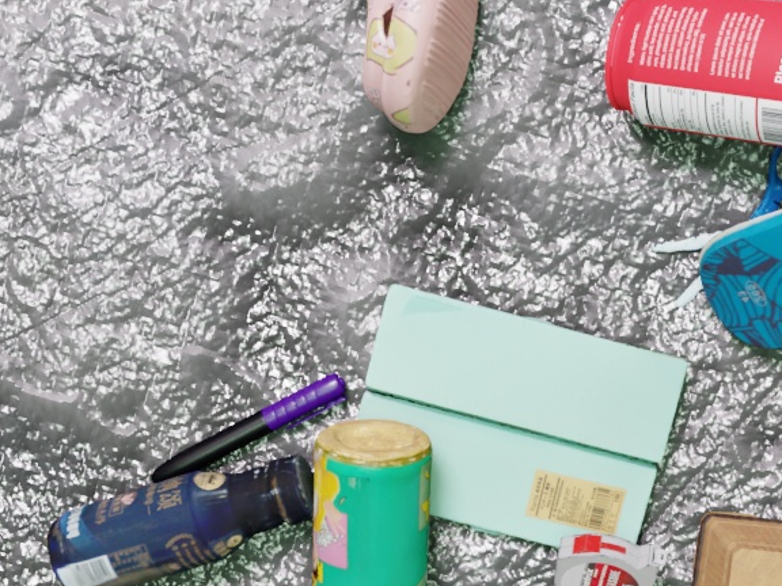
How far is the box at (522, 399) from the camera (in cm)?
75.3
